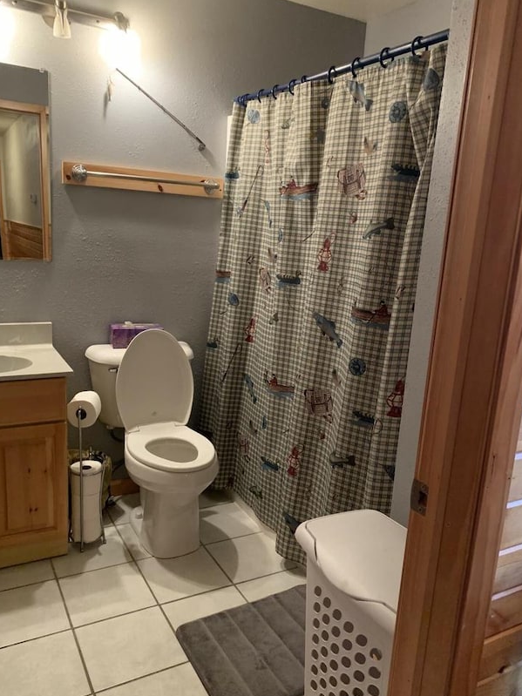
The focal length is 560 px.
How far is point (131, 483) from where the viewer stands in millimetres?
2934

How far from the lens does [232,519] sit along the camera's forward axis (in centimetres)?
278

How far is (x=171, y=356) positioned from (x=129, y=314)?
33cm

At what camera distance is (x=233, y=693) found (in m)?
1.74

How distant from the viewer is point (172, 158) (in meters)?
2.72

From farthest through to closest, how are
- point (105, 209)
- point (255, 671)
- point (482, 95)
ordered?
point (105, 209) > point (255, 671) > point (482, 95)

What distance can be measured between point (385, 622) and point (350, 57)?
2.80 metres

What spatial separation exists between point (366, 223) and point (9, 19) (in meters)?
1.68

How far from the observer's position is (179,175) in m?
2.73

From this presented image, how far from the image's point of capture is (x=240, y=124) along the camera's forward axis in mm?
2752

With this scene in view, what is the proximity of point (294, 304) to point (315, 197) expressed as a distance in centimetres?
45

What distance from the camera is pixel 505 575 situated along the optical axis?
107 centimetres

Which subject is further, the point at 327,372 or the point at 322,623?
the point at 327,372

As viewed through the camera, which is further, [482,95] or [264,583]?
[264,583]

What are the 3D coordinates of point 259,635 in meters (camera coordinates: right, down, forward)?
(-0.01, 1.04, 2.00)

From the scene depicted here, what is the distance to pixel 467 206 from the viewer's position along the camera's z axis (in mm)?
844

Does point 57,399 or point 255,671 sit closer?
point 255,671

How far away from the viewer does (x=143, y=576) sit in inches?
89.8

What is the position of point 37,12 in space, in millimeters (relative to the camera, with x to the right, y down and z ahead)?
(-919, -1382, 2308)

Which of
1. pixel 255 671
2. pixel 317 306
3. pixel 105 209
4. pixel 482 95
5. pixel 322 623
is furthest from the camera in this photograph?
pixel 105 209

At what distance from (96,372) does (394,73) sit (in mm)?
1775

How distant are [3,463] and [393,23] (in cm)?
271

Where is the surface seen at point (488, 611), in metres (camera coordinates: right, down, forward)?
(0.42, 0.49, 1.03)
